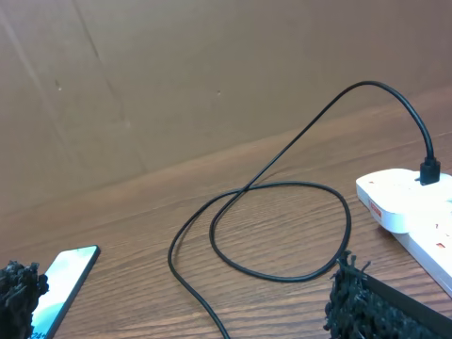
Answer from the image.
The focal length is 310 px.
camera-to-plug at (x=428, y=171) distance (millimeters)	266
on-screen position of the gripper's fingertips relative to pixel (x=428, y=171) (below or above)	below
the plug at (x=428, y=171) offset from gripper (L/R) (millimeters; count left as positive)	-212
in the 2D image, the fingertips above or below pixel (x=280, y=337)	above
